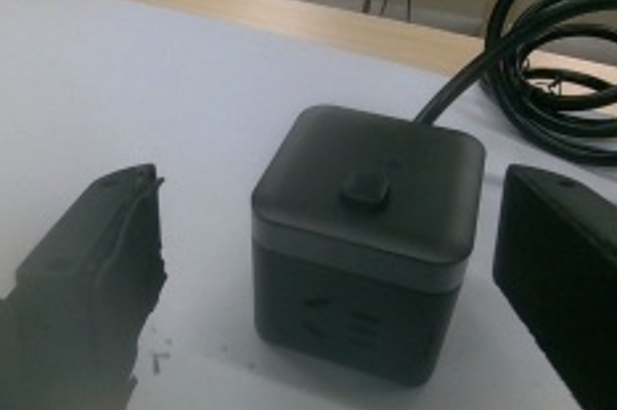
**Question:** will need to grip the cube at (372, 236), how wide is it
Measure in metres. Number only.
**Answer:** 0.057

